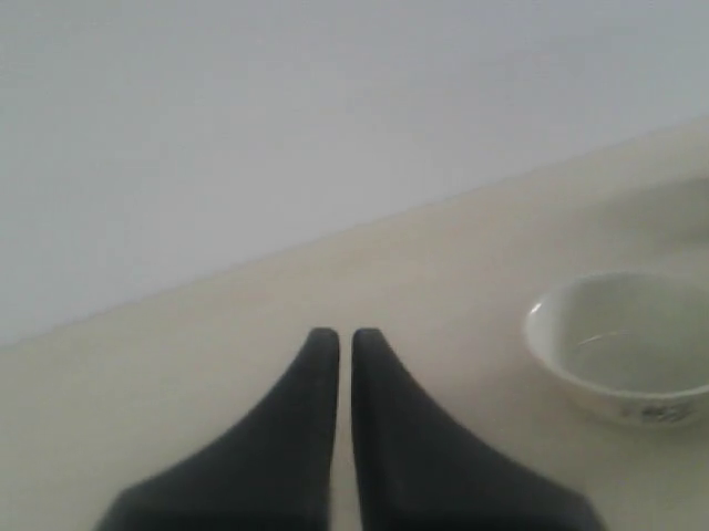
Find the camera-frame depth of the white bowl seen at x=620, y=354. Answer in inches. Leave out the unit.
14.7

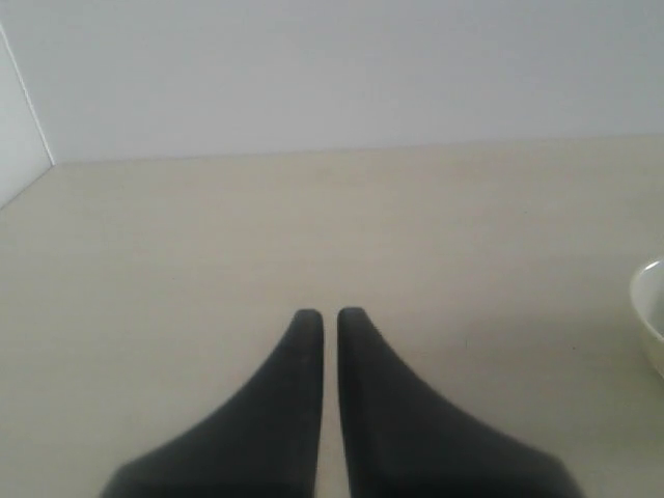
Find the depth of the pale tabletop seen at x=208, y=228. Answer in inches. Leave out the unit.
21.0

